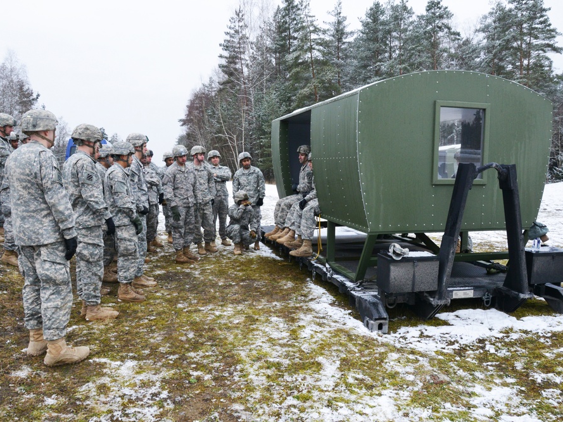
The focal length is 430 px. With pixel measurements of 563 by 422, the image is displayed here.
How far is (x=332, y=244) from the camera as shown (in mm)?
5935

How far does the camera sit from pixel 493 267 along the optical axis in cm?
567

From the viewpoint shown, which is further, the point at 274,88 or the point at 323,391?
the point at 274,88

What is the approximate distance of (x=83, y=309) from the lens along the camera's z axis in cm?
484

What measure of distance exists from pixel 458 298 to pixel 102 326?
3.79 metres

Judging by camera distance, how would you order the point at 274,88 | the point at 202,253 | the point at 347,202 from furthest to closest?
the point at 274,88 → the point at 202,253 → the point at 347,202

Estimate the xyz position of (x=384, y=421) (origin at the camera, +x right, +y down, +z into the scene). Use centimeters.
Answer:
(67, 138, 279)

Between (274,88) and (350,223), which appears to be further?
(274,88)

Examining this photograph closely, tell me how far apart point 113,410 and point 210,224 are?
5.59m

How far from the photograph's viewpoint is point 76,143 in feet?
15.4

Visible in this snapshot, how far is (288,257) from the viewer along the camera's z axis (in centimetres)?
802

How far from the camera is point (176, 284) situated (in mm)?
6273

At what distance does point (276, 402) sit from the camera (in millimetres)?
3041

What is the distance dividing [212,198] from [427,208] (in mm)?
4668

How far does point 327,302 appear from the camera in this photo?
5.32 metres

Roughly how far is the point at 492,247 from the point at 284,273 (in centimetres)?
475

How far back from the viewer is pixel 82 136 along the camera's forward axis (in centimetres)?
461

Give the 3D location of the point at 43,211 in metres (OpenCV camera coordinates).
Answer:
(-1.94, 0.00, 3.56)

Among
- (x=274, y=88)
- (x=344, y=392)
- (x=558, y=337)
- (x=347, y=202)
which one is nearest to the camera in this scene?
(x=344, y=392)

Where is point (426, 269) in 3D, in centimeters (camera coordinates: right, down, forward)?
(145, 58, 426)

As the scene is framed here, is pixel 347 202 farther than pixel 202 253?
No

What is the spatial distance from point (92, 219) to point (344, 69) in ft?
88.1

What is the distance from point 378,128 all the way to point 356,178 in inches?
22.7
